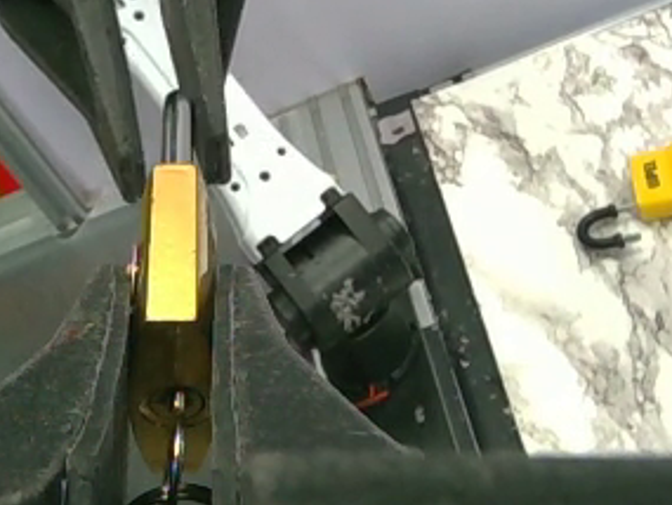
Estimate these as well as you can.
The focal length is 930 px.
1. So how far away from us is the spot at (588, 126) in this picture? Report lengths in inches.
Looks like 28.2 in.
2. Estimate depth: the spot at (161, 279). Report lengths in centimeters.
It's roughly 12.4 cm from the lens.
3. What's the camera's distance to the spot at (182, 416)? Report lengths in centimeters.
It's 12.6 cm away.
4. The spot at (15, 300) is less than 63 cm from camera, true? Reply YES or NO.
NO
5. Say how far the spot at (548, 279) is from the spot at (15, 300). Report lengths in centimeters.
Looks like 46.3 cm.
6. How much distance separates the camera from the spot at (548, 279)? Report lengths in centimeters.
The depth is 64.4 cm.
